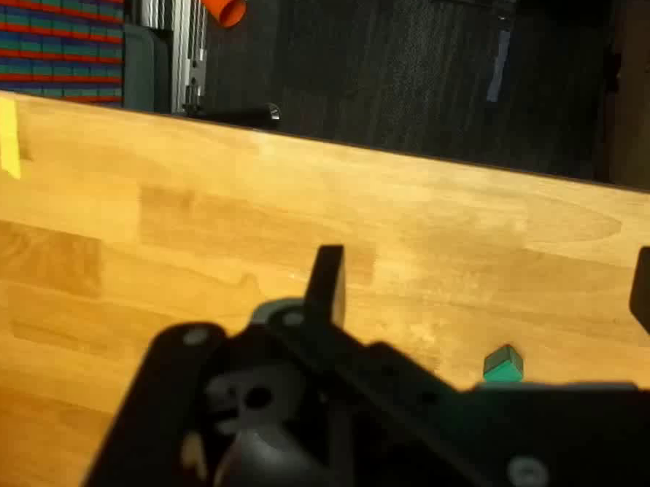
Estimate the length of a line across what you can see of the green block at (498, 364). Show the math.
True size ≈ 3.9 cm
Opposite edges: (484, 364), (523, 364)
Size in pixels = 523 - 484 = 39 px
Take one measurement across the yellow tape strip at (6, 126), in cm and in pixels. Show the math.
True size ≈ 8.9 cm
Opposite edges: (5, 98), (10, 176)
Size in pixels = sqrt((10 - 5)^2 + (176 - 98)^2) = 78 px
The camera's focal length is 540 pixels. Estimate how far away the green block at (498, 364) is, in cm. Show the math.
Distance = focal length * true size / size in pixels = 540 * 3.9 / 39 = 54.0 cm
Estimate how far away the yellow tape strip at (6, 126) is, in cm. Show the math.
Distance = focal length * true size / size in pixels = 540 * 8.9 / 78 = 61.6 cm
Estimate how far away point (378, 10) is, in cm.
130.6
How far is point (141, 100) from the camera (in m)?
1.319
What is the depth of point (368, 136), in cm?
138.3
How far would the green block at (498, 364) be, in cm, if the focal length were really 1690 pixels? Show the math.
Distance = focal length * true size / size in pixels = 1690 * 3.9 / 39 = 169.0 cm
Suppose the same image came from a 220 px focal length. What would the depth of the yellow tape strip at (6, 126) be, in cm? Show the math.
Distance = focal length * true size / size in pixels = 220 * 8.9 / 78 = 25.1 cm
